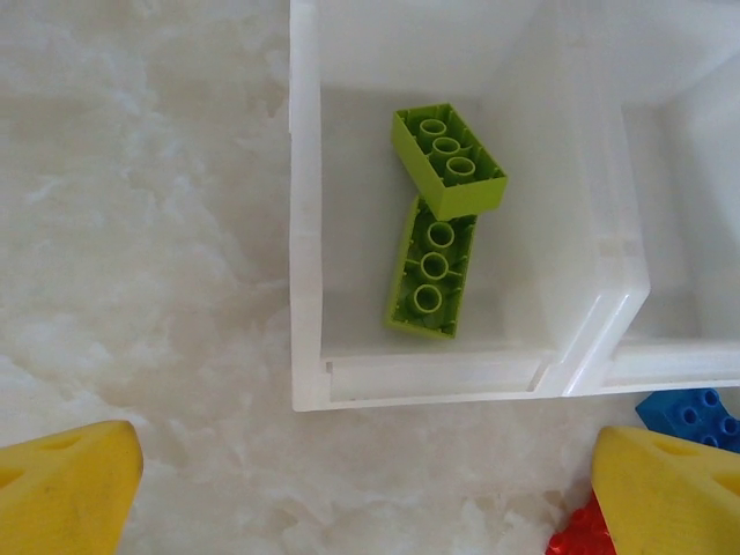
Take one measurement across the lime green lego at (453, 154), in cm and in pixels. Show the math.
Actual span ≈ 3.6 cm
Opposite edges: (414, 181), (476, 139)
Apparent span = √((476 − 414)² + (181 − 139)²) = 75 px
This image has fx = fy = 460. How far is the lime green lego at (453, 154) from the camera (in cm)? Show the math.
Distance from the camera = focal length × actual span ÷ apparent span = 460 × 3.6 ÷ 75 = 22.1 cm
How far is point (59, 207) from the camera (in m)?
0.216
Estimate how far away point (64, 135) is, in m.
0.224
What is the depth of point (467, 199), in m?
0.202
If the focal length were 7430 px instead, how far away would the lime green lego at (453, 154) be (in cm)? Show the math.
Distance from the camera = focal length × actual span ÷ apparent span = 7430 × 3.6 ÷ 75 = 356.6 cm
